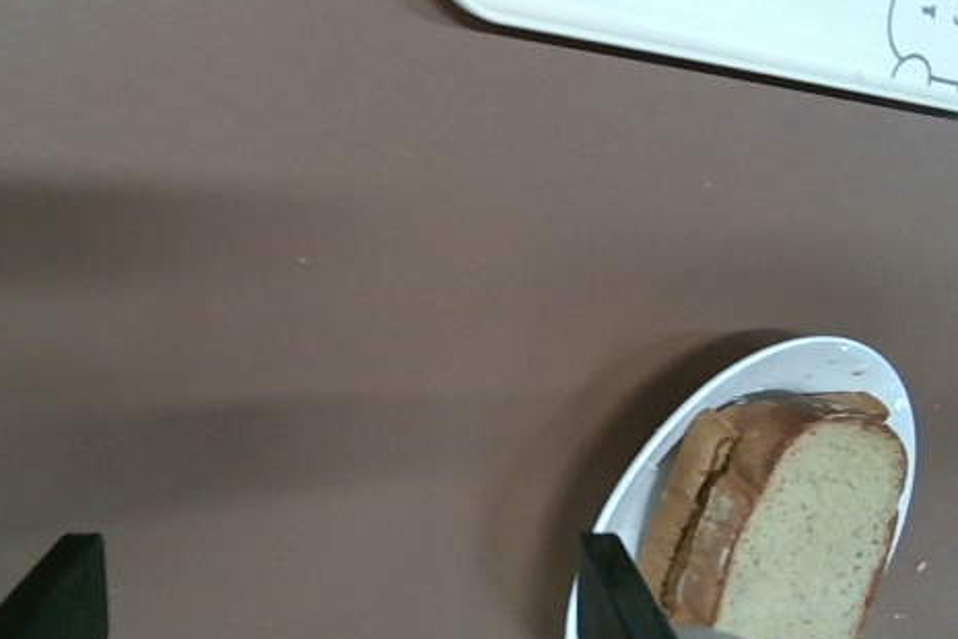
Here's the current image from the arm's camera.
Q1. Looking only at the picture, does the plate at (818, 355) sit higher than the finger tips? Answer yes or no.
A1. Yes

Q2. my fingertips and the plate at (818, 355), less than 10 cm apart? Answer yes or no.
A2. No

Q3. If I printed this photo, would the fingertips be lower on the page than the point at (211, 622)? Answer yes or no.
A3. No

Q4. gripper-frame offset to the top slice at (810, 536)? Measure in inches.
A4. 7.3 to the right, 2.9 down, 6.4 forward

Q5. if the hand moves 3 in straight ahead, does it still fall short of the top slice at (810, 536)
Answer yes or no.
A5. Yes

